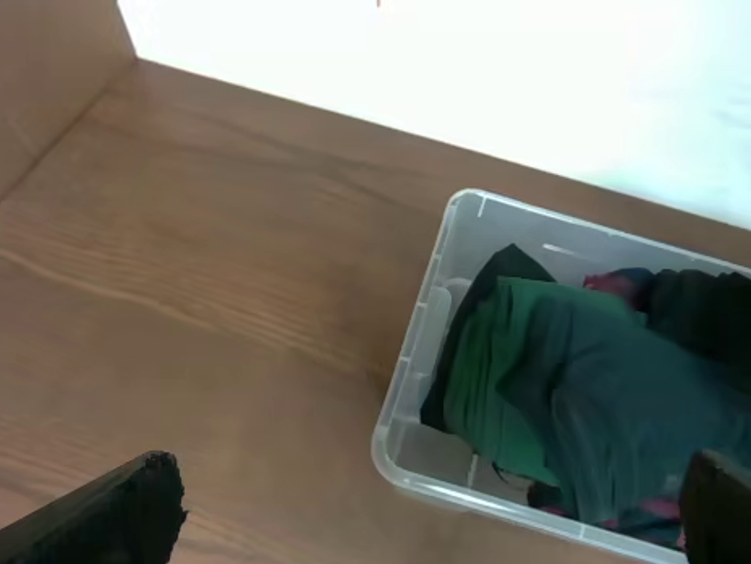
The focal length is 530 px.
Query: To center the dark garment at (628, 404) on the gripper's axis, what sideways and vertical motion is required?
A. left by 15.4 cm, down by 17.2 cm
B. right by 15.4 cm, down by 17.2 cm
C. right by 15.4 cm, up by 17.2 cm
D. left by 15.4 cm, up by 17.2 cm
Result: B. right by 15.4 cm, down by 17.2 cm
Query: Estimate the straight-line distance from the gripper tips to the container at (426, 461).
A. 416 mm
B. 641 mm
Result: A. 416 mm
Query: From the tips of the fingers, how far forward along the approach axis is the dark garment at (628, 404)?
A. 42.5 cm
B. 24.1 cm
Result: B. 24.1 cm
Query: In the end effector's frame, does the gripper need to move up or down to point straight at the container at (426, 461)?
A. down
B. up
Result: A. down
